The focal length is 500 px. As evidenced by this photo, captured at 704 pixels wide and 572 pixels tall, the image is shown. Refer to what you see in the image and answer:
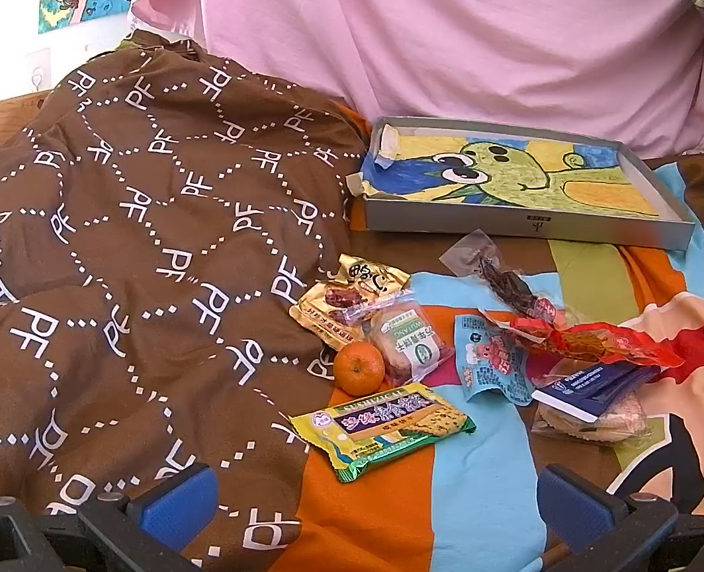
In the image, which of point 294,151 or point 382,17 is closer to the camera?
point 294,151

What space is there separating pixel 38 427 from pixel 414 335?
257 millimetres

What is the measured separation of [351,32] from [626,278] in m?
0.48

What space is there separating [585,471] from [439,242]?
0.899 ft

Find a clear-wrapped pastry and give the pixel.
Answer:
(409,344)

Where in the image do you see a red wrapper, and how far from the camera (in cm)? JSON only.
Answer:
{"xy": [591, 344], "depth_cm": 35.2}

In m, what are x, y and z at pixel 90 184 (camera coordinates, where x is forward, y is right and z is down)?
(0.392, -0.232, -0.097)

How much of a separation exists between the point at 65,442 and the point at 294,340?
0.583 feet

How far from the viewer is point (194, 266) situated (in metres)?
0.38

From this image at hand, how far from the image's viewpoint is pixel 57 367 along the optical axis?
23.7cm

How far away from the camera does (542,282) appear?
1.393 feet

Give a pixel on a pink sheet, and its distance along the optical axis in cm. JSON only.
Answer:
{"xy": [439, 13], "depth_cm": 61.3}

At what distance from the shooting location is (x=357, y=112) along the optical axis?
647mm

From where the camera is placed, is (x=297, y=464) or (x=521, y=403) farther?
(x=521, y=403)

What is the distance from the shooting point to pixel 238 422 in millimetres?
274

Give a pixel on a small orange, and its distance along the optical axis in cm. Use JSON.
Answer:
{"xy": [359, 368], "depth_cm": 33.3}

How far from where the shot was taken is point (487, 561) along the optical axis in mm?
203

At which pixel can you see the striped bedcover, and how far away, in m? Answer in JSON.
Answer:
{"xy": [439, 529], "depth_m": 0.226}

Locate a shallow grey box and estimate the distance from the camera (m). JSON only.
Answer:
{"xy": [525, 228], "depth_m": 0.457}

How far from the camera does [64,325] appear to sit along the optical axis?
10.27 inches

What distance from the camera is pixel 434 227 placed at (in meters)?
0.47

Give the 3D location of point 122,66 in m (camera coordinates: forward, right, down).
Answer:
(0.464, -0.251, -0.247)

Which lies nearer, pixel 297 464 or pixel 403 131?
pixel 297 464
